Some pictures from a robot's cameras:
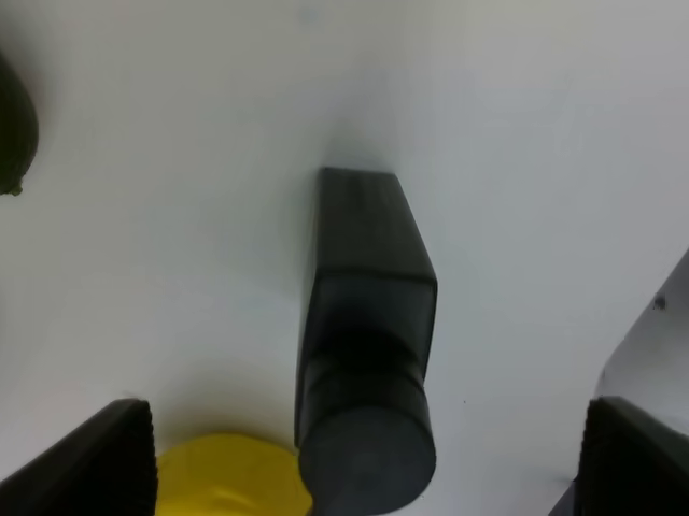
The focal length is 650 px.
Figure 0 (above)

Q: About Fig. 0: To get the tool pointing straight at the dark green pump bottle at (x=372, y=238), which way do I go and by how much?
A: In the wrist camera view, aligning the jaws with the dark green pump bottle at (x=372, y=238) takes a move of 0.3 centimeters to the right and 1.0 centimeters up.
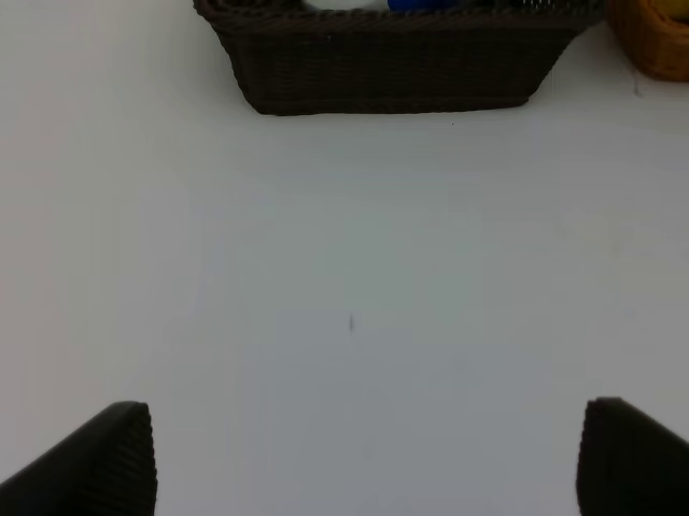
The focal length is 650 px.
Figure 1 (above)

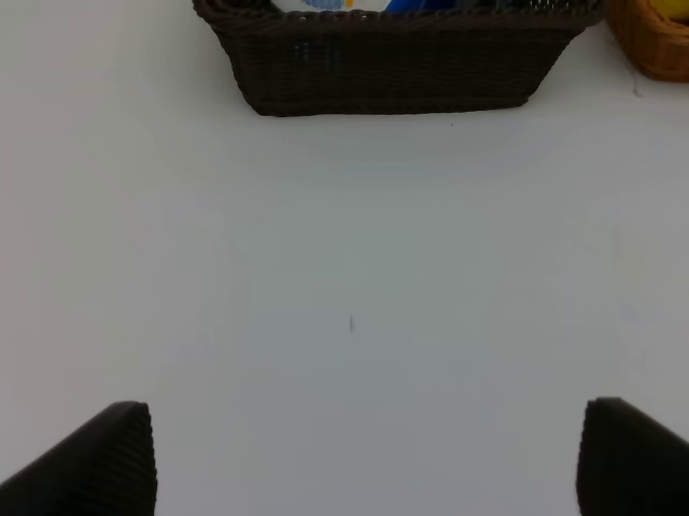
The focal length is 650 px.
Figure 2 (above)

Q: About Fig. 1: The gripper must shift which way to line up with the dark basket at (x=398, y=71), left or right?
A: The dark basket at (x=398, y=71) lies to the gripper's right.
